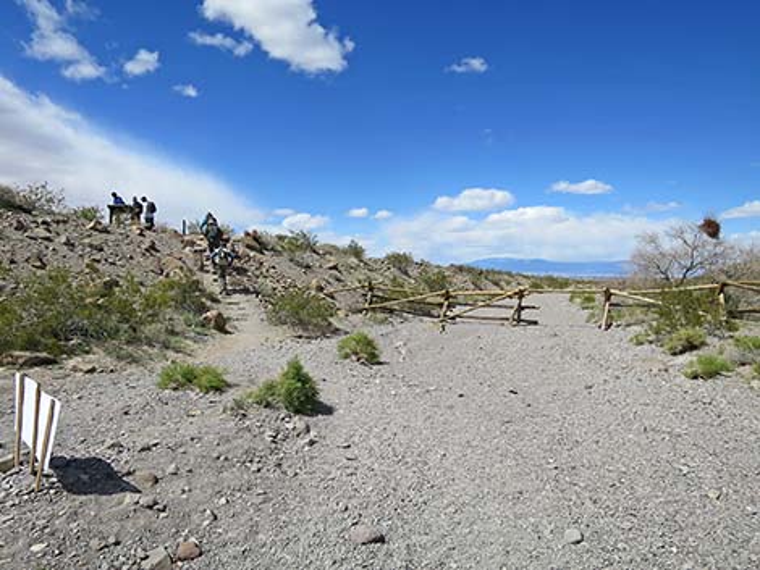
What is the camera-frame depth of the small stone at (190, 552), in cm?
468.9
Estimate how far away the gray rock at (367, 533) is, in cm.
511.3
